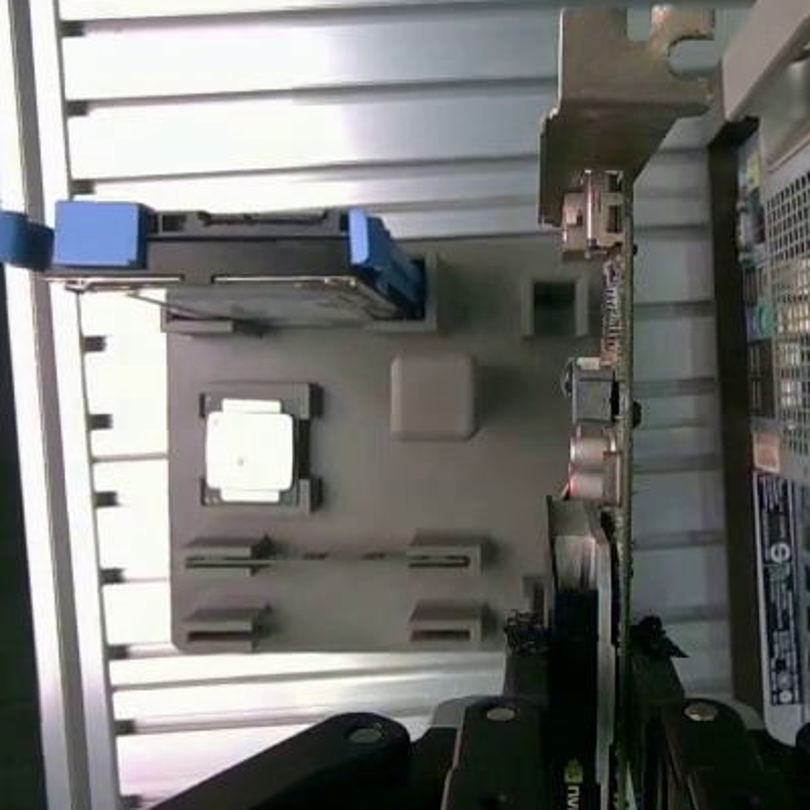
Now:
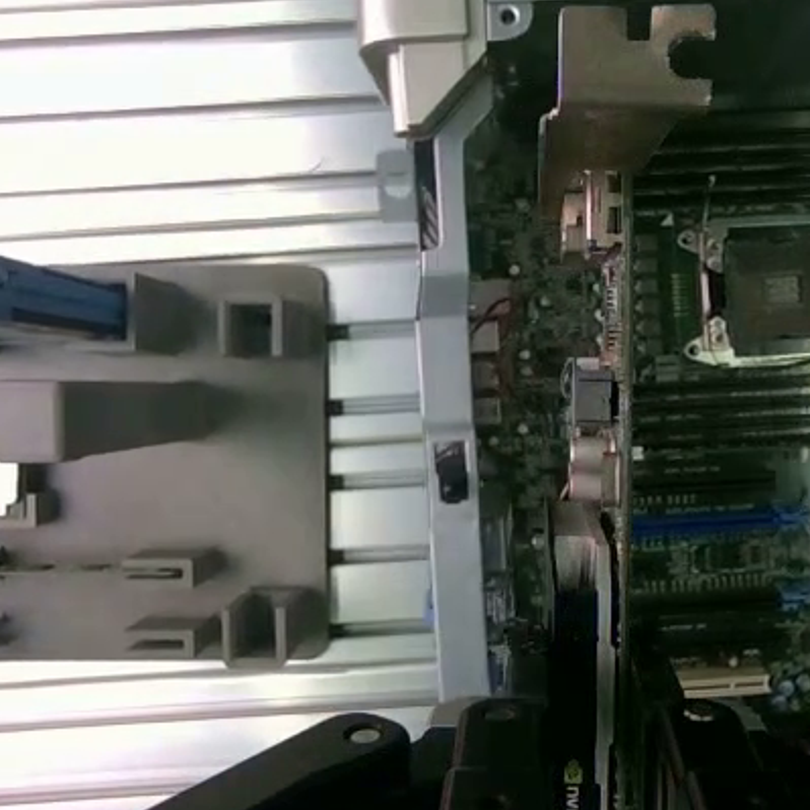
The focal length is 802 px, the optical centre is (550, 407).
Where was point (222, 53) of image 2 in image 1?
[492, 27]
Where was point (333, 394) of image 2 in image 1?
hidden
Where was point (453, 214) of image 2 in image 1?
out of view
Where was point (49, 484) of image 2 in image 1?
[315, 470]
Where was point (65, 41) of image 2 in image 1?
[329, 12]
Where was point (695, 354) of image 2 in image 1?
out of view
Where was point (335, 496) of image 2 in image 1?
hidden
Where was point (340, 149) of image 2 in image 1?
hidden
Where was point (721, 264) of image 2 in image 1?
out of view
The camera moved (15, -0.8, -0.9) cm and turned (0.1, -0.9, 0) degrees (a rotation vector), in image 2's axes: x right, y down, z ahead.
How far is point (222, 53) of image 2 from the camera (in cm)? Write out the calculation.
Same point in image 1: (492, 27)
Lens distortion: small
With the camera's turn undone = (492, 27) rotated by (-0.1, 0.9, 0) degrees = (505, 29)
Parallax in x = 505 - 222 = 283 px
Pixels from centre = 505 - 550 = -45 px
Depth = (focal length * move right - pixels from centre * move ahead) / parallax = (802 * 15 - (-45) * (-0.9)) / 283 = (12030 - 40.5) / 283 = 11989.5 / 283 = 42.4 cm
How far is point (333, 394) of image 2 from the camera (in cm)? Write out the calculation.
Same point in image 1: hidden, so can't triangulate
Depth by eye ≈ 42.4 cm
